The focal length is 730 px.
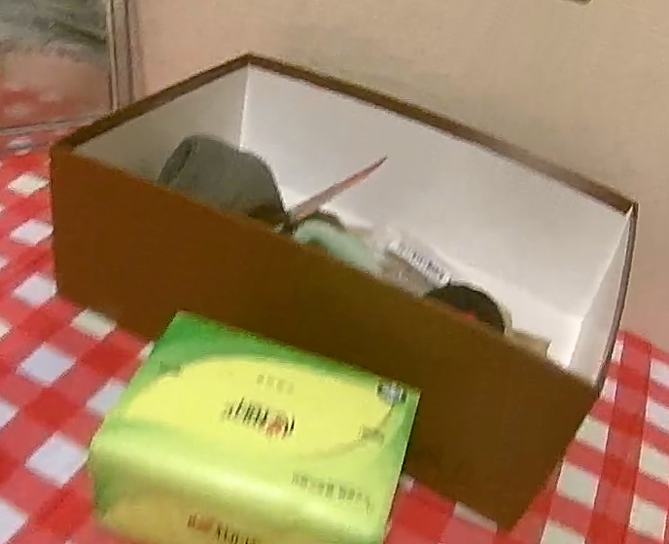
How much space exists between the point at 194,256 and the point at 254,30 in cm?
31.3

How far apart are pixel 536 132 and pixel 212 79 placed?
26.1cm

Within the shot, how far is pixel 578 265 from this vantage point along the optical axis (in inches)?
22.01

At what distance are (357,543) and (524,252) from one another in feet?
1.166

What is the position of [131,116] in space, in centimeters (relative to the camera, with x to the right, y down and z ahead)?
(-13.6, -11.1, 48.3)

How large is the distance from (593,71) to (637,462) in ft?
0.940

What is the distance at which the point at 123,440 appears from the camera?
0.958 ft

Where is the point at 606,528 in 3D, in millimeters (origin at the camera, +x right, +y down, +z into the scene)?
(175, 149, 408)

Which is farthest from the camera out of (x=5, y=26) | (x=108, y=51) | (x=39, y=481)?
(x=108, y=51)

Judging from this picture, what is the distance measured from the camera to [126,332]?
463 millimetres

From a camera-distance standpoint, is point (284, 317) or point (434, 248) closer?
point (284, 317)

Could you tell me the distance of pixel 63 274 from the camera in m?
0.467

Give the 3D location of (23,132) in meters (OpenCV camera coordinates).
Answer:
(-0.281, -0.138, 0.625)

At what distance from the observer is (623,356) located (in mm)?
559

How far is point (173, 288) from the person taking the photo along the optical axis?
0.425 metres

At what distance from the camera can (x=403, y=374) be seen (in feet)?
1.231

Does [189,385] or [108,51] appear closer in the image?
[189,385]

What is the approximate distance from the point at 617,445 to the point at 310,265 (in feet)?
0.869

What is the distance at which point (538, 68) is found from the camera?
543 millimetres

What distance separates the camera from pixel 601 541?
0.399m

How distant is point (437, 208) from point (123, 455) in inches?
14.79

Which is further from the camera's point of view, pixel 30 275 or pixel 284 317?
pixel 30 275

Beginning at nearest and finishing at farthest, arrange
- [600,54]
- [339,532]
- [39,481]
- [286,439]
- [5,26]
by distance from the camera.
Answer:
[339,532], [286,439], [39,481], [600,54], [5,26]
